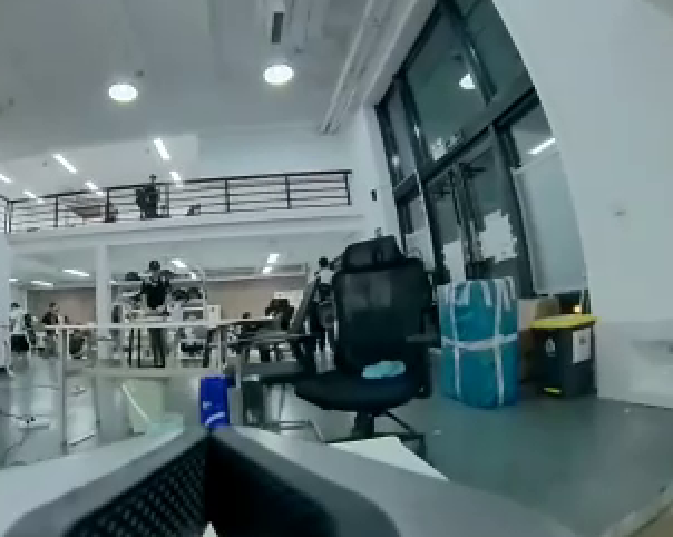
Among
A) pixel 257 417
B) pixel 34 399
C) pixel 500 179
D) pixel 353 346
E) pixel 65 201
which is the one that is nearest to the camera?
pixel 257 417

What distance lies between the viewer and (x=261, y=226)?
6.034 metres

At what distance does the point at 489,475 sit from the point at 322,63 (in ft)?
20.872

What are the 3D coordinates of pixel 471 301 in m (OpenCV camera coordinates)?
(0.949, 0.230, 2.444)

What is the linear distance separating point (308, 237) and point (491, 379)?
4.798m

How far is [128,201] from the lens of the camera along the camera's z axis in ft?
19.526

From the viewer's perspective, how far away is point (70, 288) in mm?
5464

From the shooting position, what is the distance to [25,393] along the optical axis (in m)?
2.289

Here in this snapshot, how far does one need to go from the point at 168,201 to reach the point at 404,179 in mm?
4372

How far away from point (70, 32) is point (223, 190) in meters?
3.990

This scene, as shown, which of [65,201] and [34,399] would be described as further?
[65,201]

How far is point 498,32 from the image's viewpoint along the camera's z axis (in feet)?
10.936

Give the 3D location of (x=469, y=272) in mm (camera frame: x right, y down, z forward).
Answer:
(1642, 56, 4316)

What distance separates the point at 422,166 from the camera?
501.7 cm

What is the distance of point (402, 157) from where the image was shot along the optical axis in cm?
582.9

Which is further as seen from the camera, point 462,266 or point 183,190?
point 183,190

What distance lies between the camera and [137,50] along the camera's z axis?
4331mm

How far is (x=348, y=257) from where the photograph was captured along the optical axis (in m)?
1.959

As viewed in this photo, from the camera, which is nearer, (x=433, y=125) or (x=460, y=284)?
(x=460, y=284)

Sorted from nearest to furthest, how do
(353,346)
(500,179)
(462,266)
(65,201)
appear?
(353,346), (500,179), (462,266), (65,201)

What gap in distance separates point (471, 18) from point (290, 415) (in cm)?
467.5

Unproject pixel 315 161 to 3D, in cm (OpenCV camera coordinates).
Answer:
(-36.6, -219.3, 684.8)

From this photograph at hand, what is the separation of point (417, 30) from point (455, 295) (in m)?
3.989
